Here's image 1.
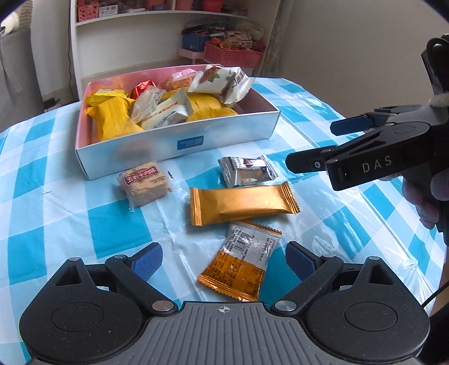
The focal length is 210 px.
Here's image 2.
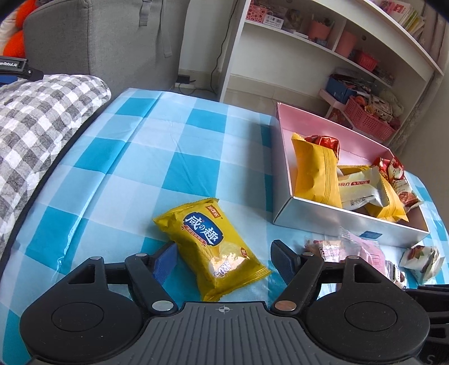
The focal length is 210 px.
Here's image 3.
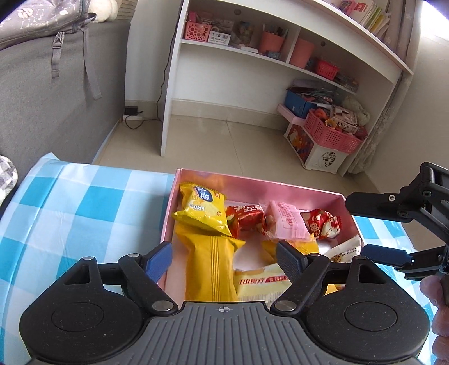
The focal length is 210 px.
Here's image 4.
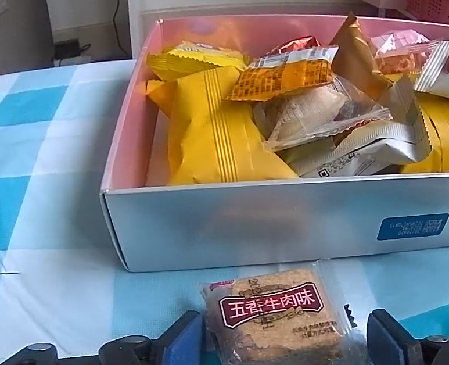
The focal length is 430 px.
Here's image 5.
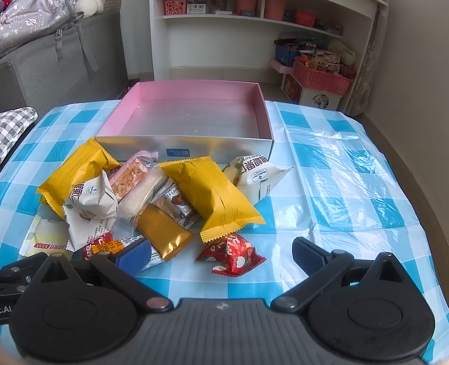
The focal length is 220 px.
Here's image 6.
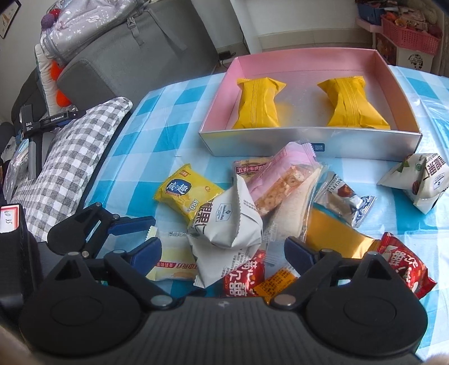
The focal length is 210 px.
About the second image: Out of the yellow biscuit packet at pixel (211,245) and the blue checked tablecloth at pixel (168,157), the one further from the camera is the blue checked tablecloth.
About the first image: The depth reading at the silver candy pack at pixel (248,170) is 8.5 in.
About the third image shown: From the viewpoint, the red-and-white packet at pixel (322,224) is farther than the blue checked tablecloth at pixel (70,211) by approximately 2.0 in.
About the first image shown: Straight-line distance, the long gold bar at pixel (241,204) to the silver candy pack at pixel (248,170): 1.6 in.
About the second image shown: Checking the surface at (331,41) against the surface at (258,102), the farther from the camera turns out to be the surface at (258,102).
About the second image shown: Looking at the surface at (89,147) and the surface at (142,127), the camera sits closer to the surface at (89,147).
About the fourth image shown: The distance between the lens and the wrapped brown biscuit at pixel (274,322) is 5.5 in.
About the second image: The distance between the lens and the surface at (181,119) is 10.9 in.
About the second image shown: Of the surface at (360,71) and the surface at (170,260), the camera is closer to the surface at (170,260).
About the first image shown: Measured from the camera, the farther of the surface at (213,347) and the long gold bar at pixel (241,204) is the long gold bar at pixel (241,204).
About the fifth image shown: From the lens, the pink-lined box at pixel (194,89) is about 15.8 in away.
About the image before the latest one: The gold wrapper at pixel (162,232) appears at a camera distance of 8.2 in.
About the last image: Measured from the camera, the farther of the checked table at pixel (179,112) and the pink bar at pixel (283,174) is the checked table.
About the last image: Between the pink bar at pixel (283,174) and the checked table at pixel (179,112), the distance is 10.3 in.
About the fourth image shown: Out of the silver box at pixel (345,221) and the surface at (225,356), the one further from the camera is the silver box at pixel (345,221).
